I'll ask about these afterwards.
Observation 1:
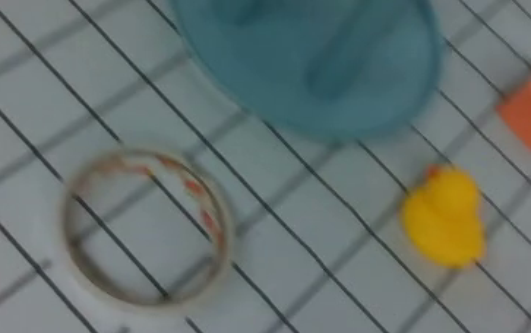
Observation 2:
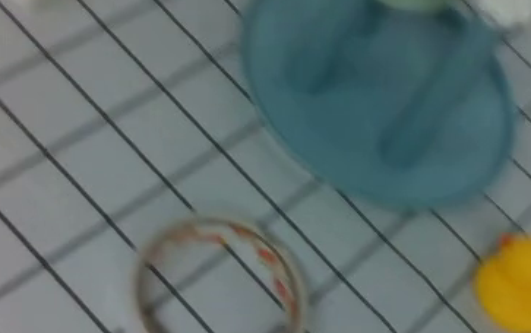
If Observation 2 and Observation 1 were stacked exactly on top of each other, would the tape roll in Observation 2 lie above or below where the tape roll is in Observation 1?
below
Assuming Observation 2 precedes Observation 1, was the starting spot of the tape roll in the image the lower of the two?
yes
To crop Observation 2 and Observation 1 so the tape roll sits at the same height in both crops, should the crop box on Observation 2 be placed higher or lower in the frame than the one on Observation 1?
lower
